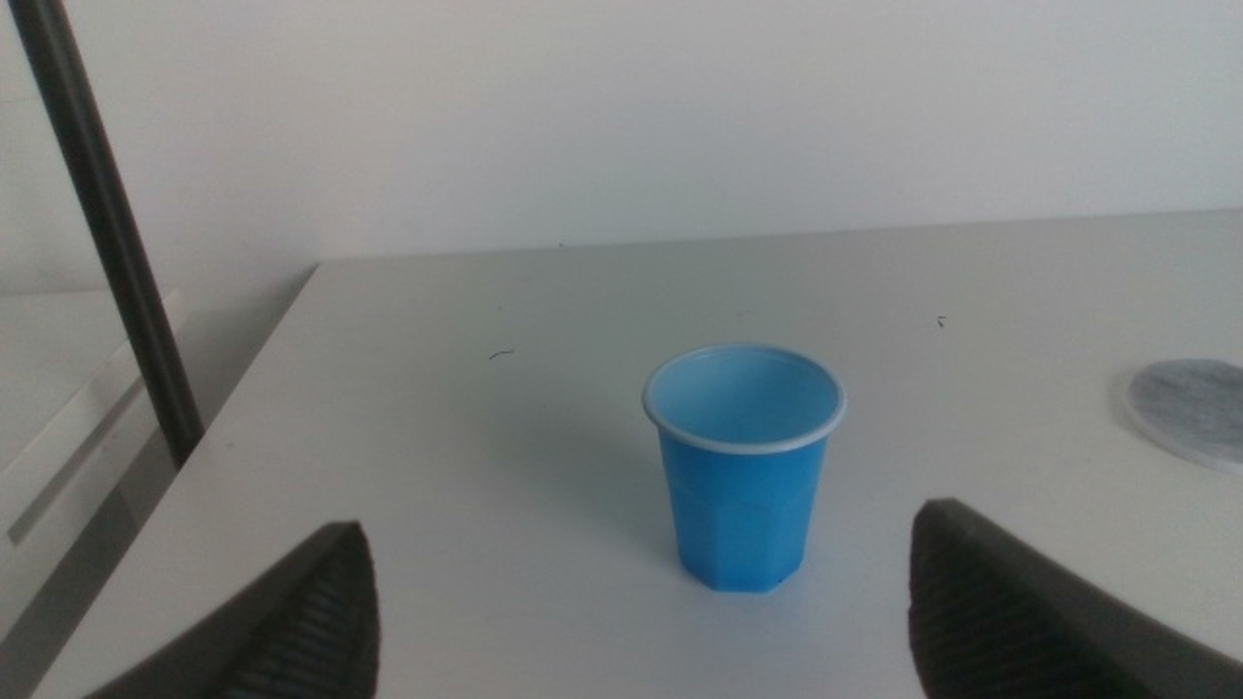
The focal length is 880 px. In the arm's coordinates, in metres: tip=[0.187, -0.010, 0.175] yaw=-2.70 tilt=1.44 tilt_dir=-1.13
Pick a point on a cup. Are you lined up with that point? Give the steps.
Cup: pixel (744, 476)
Going straight down, the gripper lands: below the picture
Gap right in the picture ≈ 0.039 m
Gap up in the picture ≈ 0.154 m
Picture right, in the arm's axes = (cos(yaw), sin(yaw)) = (cos(-2.70), sin(-2.70)) = (-0.904, -0.427)
Picture up, in the arm's axes = (-sin(yaw), cos(yaw)) = (0.427, -0.904)
Move = gap right × picture right + gap up × picture up = 0.039 × (-0.904, -0.427) + 0.154 × (0.427, -0.904) = (0.031, -0.156) m
Goal = tip + move = (0.187, -0.010) + (0.031, -0.156) = (0.218, -0.166) m
Distance to move = √(0.031² + (-0.156)²) = 0.159 m
Lined up (within 0.02 m)? 0.159 ≥ 0.02, so no
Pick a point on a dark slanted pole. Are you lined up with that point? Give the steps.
Dark slanted pole: pixel (107, 232)
Going straight down, the gripper lands: below the picture
Gap right in the picture ≈ -0.239 m
Gap up in the picture ≈ 0.295 m
Picture right, in the arm's axes = (cos(yaw), sin(yaw)) = (cos(-2.70), sin(-2.70)) = (-0.904, -0.427)
Picture up, in the arm's axes = (-sin(yaw), cos(yaw)) = (0.427, -0.904)
Move = gap right × picture right + gap up × picture up = -0.239 × (-0.904, -0.427) + 0.295 × (0.427, -0.904) = (0.342, -0.165) m
Goal = tip + move = (0.187, -0.010) + (0.342, -0.165) = (0.529, -0.175) m
Distance to move = √(0.342² + (-0.165)²) = 0.380 m
Lined up (within 0.02 m)? 0.380 ≥ 0.02, so no
